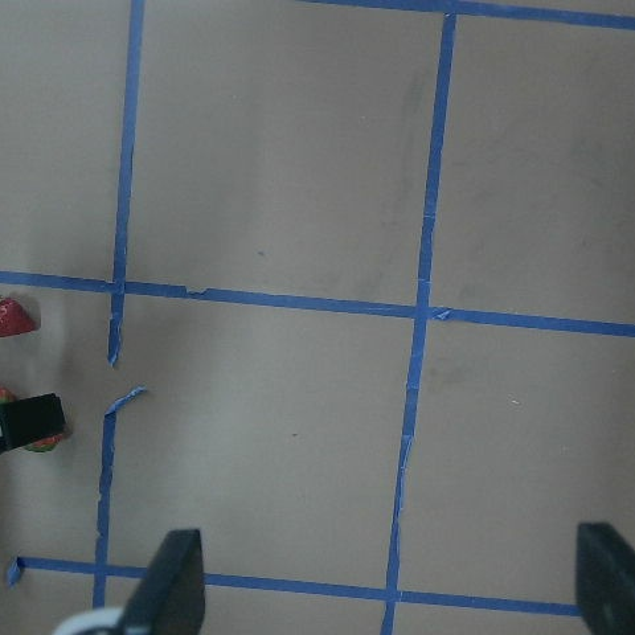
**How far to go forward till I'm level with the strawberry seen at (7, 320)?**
Around 30.8 cm forward.

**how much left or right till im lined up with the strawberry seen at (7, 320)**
It's 26.8 cm to the left.

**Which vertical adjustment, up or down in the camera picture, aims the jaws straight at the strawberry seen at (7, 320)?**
In the picture, up.

